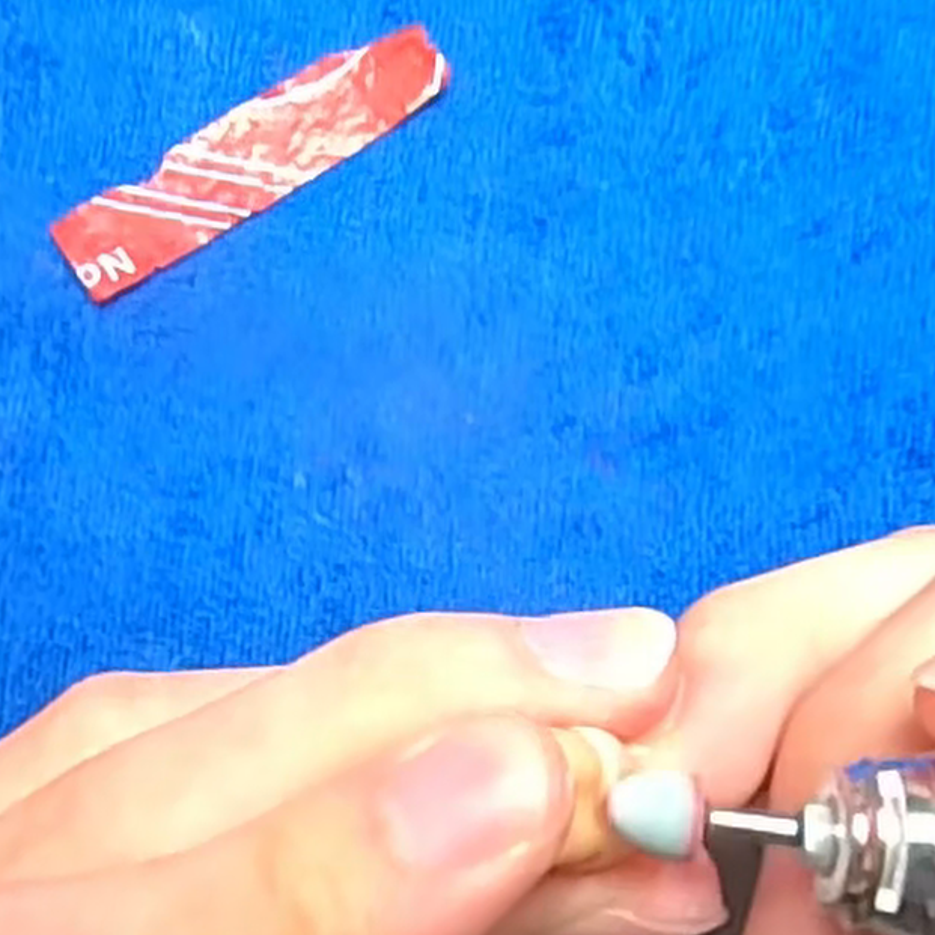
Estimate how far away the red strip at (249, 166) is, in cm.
17.0
